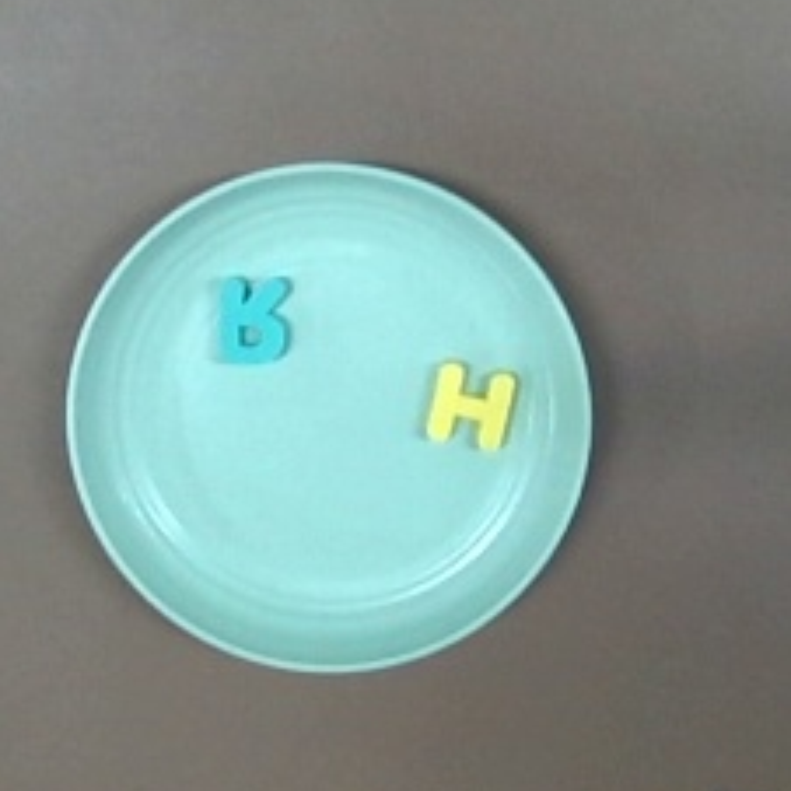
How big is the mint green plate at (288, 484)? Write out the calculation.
Actual size ≈ 20.0 cm
Edge pixels: (68, 418), (589, 418)
Size in the image = 589 - 68 = 521 px
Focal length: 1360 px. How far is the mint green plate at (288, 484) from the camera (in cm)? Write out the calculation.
Depth = focal length × actual size / size in the image = 1360 × 20.0 / 521 = 52.2 cm
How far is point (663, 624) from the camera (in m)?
0.56
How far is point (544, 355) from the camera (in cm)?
52.7
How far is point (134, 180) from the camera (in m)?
0.53
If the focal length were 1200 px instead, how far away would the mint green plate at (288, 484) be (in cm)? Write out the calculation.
Depth = focal length × actual size / size in the image = 1200 × 20.0 / 521 = 46.1 cm
